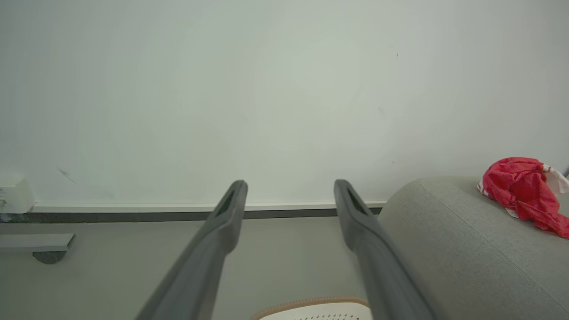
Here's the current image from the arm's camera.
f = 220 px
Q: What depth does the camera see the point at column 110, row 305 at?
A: From where the picture was taken, the point at column 110, row 305 is about 47.7 cm away.
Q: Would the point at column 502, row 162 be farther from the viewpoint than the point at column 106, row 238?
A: No
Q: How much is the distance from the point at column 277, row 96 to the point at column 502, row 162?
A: distance from the point at column 277, row 96 to the point at column 502, row 162 is roughly 54.8 cm
